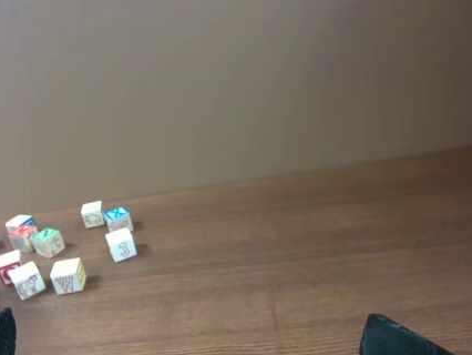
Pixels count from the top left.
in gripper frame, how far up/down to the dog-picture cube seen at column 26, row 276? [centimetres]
down: 18.5

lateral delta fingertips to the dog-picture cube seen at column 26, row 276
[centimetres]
left: 19.1

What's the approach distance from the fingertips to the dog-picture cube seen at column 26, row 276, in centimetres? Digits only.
26.9

